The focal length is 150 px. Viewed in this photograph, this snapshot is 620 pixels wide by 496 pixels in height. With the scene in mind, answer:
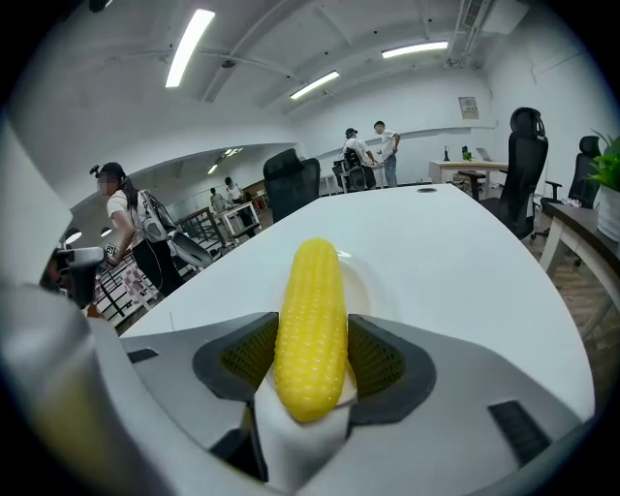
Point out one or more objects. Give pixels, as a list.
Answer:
- cob (312, 319)

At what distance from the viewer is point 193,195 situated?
15.876 ft

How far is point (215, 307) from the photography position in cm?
20.0

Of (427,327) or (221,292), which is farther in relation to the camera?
(221,292)

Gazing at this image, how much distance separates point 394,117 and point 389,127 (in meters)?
0.279

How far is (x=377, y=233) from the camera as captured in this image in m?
0.266

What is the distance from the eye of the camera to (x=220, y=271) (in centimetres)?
30.6

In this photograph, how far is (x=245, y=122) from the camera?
3.048 metres

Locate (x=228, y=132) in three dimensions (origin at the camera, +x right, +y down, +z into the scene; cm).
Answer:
(-203.3, -271.1, 278.3)

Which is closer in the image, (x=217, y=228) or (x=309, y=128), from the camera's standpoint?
(x=217, y=228)

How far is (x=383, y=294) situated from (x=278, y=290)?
0.140 metres

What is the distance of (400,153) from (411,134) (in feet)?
1.882

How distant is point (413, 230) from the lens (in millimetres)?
238

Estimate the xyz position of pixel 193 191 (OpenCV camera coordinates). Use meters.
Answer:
(-4.791, -2.115, 4.818)

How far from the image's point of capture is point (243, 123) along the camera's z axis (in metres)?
3.016

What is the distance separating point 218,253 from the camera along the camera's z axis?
8.413ft

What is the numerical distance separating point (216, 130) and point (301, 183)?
3.450m

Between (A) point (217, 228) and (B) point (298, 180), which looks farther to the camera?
(A) point (217, 228)
